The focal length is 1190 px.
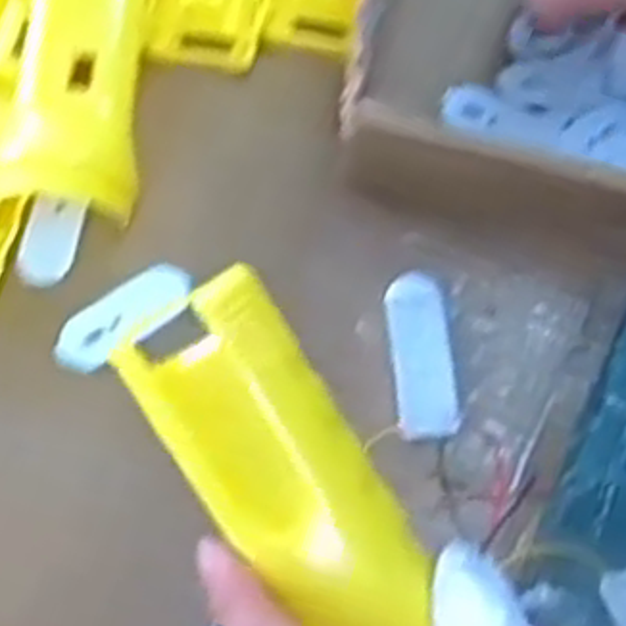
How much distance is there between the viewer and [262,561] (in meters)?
0.301

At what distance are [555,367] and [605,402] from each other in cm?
2.3

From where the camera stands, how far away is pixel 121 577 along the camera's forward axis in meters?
0.406

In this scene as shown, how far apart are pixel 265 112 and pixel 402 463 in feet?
0.474

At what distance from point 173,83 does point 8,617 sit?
0.200 meters

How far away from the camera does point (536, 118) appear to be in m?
0.439

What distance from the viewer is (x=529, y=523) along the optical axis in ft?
1.350

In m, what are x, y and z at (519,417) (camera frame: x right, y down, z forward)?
(0.074, 0.037, 0.422)

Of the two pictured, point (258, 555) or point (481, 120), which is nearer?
point (258, 555)

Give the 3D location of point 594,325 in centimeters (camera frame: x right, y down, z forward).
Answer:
(10.2, 0.5, 42.6)

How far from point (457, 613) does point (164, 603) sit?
143 mm

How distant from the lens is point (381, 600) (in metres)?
0.301

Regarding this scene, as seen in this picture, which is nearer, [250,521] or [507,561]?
[250,521]

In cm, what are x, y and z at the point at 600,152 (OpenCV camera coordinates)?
(10.6, -5.9, 43.1)

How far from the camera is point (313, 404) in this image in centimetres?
29.6

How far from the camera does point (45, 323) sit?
1.434 feet

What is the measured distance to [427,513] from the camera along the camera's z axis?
0.414 m

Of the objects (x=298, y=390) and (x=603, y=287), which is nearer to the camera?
(x=298, y=390)

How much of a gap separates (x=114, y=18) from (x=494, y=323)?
179mm

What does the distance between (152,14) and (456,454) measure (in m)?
0.198

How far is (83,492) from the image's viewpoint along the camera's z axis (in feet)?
1.349
